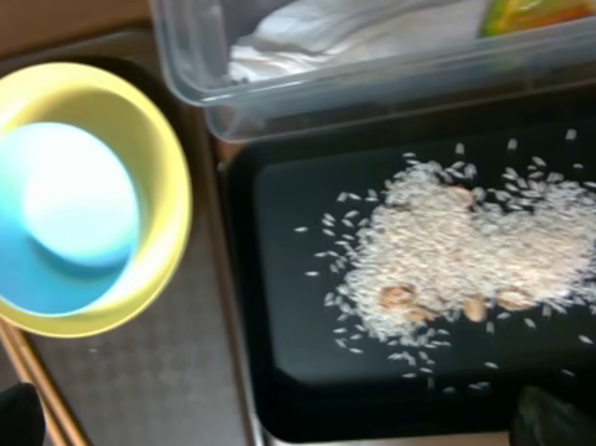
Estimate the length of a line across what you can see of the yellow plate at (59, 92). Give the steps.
Real size ≈ 18.8 cm
Edges: (63, 63), (63, 337)
Apparent size = 337 − 63 = 274 px
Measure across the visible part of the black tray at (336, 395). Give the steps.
Real size ≈ 20.0 cm
Edges: (471, 110), (492, 429)
Apparent size = √((492 − 471)² + (429 − 110)²) = 320 px
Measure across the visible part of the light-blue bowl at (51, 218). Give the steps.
Real size ≈ 12.2 cm
Edges: (51, 123), (51, 316)
Apparent size = 316 − 123 = 193 px
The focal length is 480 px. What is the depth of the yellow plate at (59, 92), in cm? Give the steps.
Depth = focal length × real size / apparent size = 480 × 18.8 / 274 = 32.9 cm
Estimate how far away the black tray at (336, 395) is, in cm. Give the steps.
Depth = focal length × real size / apparent size = 480 × 20.0 / 320 = 30.0 cm
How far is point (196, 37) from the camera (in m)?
0.314
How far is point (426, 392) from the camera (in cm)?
31.7
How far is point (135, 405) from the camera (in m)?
0.346
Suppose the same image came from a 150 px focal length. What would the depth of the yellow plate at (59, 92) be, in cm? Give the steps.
Depth = focal length × real size / apparent size = 150 × 18.8 / 274 = 10.3 cm
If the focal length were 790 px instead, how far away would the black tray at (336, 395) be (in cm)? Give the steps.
Depth = focal length × real size / apparent size = 790 × 20.0 / 320 = 49.4 cm
